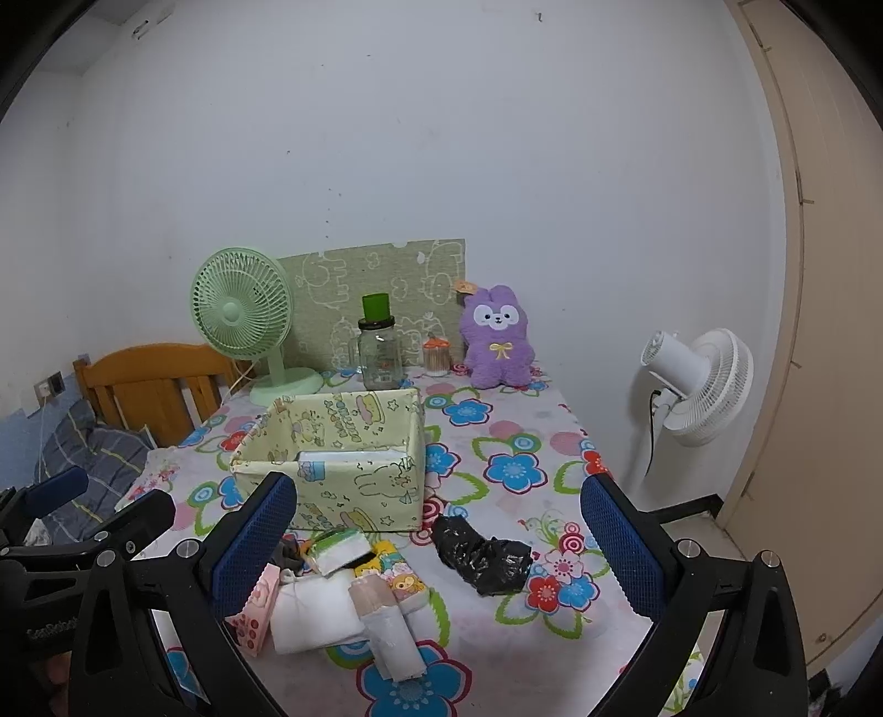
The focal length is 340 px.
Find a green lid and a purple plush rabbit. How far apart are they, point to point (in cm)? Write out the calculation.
Green lid: at (375, 304), depth ≈ 61.4 cm
Purple plush rabbit: at (491, 322), depth ≈ 65.4 cm
Offset in the image plane ≈ 22.3 cm
Depth offset = 65.4 − 61.4 = 4.0 cm
Total distance = √(offset in the image plane² + depth offset²) = √(22.3² + 4.0²) = 22.7 cm
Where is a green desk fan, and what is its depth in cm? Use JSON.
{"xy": [240, 292], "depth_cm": 50.1}
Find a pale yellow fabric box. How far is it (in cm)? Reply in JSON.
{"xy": [375, 496], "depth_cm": 30.6}
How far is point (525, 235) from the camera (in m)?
0.684
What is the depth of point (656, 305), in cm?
73.0
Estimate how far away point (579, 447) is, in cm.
45.0
